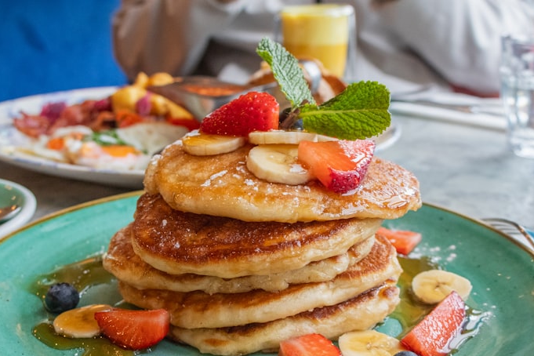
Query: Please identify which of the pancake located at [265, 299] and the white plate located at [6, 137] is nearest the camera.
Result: pancake
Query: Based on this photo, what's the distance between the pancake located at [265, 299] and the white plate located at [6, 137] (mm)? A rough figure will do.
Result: 347
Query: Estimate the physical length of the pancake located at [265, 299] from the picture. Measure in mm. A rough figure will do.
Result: 114
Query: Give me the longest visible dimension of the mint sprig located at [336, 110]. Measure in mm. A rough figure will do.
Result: 64
